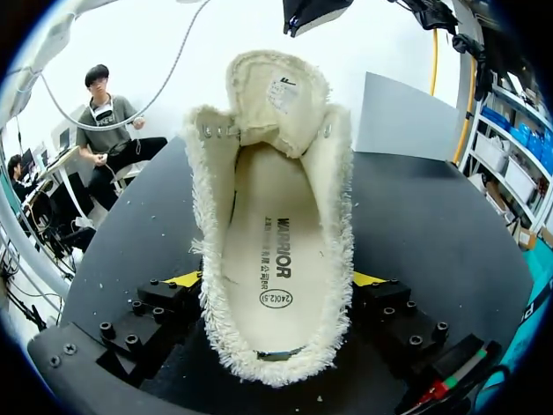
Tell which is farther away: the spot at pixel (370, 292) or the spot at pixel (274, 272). the spot at pixel (274, 272)
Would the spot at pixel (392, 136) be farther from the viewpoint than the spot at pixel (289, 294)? yes
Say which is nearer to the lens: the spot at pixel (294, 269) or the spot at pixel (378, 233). the spot at pixel (294, 269)
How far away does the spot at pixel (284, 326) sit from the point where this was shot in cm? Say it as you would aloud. eight centimetres
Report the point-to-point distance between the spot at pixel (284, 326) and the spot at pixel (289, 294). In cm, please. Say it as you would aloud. two centimetres
